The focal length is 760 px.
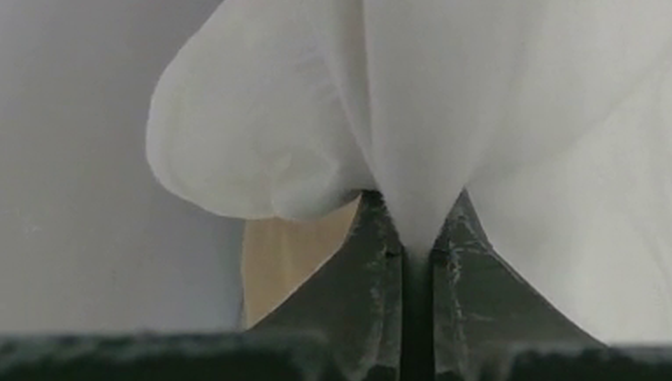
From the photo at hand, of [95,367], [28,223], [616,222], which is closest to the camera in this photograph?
[95,367]

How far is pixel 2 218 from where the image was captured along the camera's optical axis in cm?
39.0

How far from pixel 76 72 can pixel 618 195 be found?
0.307 metres

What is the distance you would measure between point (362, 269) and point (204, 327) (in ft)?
1.457

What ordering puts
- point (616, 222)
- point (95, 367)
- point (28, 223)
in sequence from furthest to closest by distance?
point (28, 223) → point (616, 222) → point (95, 367)

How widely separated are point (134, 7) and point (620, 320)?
1.114ft

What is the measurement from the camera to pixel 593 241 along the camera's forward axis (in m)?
0.198

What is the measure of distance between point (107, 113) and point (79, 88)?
2.3 centimetres

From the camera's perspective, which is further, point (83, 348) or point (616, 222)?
point (616, 222)

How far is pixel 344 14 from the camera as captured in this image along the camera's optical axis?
0.144 m

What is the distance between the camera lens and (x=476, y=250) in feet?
0.341

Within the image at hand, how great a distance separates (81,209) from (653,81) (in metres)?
0.319

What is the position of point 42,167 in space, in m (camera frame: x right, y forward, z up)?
(-0.147, 0.405, 0.013)

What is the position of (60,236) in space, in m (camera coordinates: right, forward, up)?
(-0.142, 0.420, -0.022)

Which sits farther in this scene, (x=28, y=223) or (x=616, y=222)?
(x=28, y=223)

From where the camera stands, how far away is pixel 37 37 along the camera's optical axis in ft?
1.283

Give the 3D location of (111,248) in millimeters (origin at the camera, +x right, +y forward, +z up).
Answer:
(-125, 453, -31)

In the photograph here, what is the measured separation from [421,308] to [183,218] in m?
0.425

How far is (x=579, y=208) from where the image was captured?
0.195m

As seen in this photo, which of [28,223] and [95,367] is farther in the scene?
[28,223]

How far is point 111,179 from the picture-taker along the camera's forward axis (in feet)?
1.464

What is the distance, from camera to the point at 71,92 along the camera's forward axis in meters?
0.413

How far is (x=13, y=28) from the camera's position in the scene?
379mm
